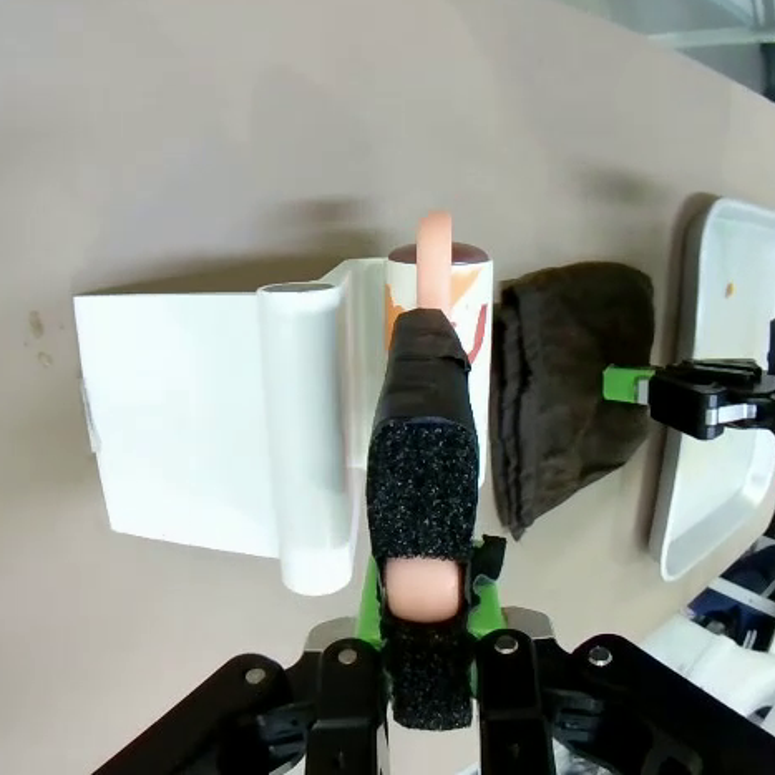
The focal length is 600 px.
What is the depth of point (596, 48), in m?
0.34
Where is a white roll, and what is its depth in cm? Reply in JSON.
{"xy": [299, 314], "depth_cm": 17.5}
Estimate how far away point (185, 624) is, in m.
0.28
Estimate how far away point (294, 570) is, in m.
0.20
